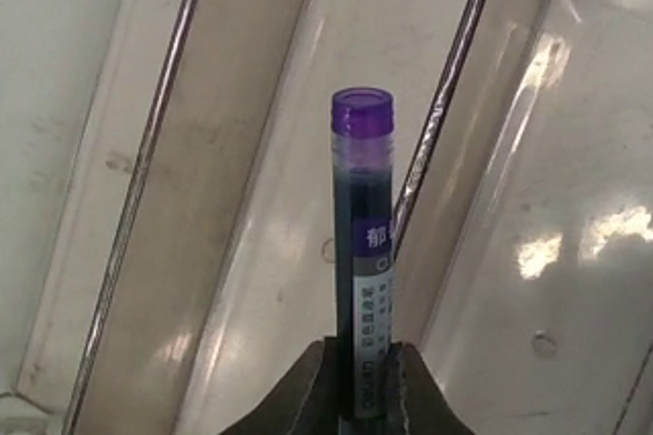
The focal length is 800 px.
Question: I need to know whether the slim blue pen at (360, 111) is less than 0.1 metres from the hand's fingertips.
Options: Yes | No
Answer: Yes

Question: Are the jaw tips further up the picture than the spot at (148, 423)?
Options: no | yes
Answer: yes

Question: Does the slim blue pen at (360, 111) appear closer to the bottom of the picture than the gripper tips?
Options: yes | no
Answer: no

